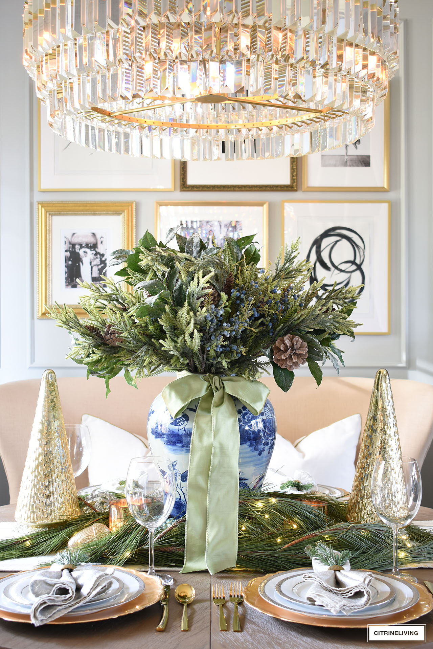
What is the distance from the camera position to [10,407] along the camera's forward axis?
7.71 ft

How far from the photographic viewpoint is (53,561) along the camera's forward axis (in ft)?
3.19

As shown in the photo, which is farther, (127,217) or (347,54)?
(127,217)

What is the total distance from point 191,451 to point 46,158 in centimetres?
205

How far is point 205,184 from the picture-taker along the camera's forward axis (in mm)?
2646

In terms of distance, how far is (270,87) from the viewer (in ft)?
3.59

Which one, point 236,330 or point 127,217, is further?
point 127,217

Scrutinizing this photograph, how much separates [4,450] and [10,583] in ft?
5.18

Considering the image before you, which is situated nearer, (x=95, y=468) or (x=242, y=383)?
(x=242, y=383)

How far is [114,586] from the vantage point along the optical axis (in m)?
0.81

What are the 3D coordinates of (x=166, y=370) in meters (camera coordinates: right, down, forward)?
(-0.10, 0.09, 1.13)

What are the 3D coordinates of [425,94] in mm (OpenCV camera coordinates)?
(954, -1048, 2646)

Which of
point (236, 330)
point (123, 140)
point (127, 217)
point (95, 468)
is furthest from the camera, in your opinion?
point (127, 217)

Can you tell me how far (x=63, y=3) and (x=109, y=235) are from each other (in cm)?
164

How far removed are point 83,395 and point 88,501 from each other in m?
1.21

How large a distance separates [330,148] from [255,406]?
706 millimetres

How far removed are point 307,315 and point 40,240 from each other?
187 cm

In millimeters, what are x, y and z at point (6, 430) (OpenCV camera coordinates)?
(-839, 424, 2320)

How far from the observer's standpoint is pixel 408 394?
235cm

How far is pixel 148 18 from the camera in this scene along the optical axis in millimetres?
991

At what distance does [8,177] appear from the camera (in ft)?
8.77

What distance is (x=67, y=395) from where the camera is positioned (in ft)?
8.13

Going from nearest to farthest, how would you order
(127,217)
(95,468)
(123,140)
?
(123,140) < (95,468) < (127,217)
